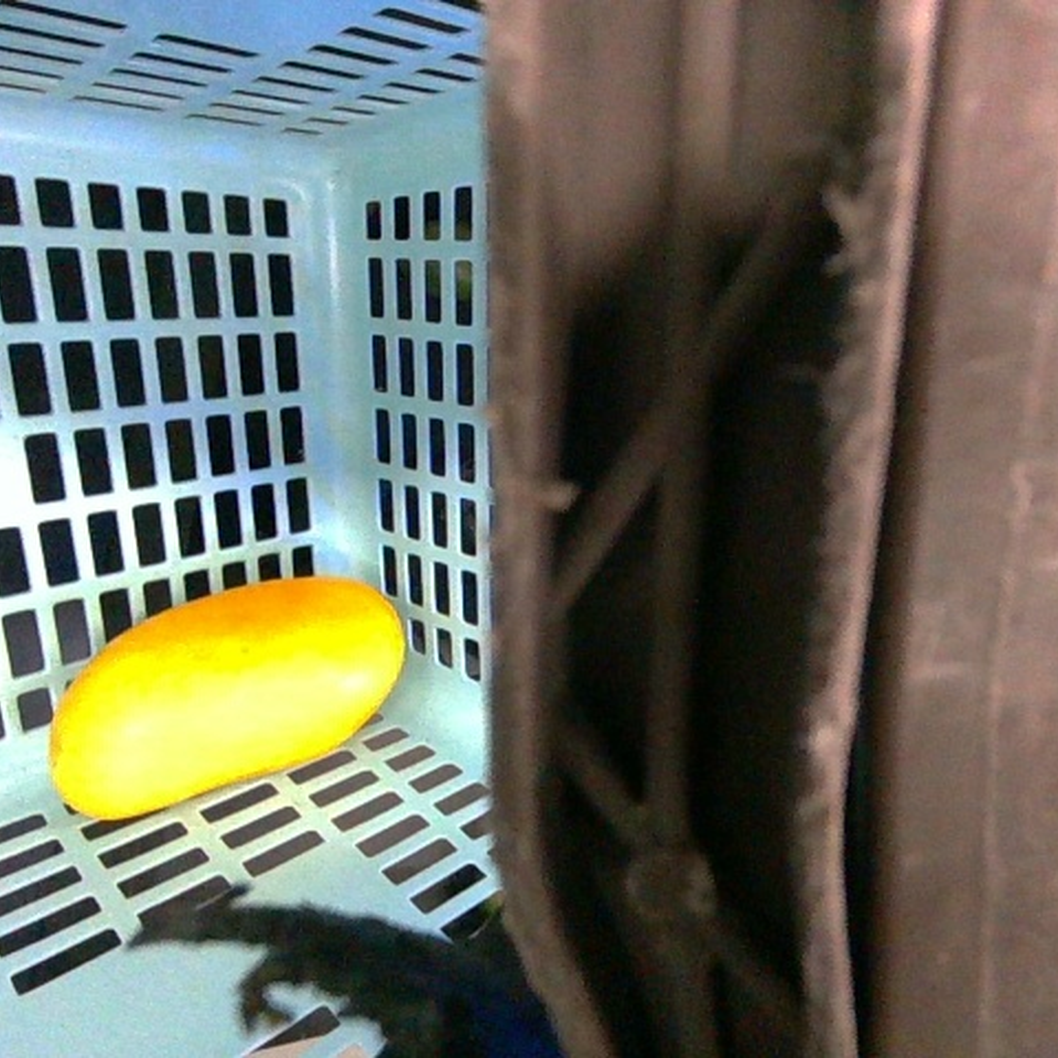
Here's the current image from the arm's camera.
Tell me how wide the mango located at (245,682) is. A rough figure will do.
63 mm
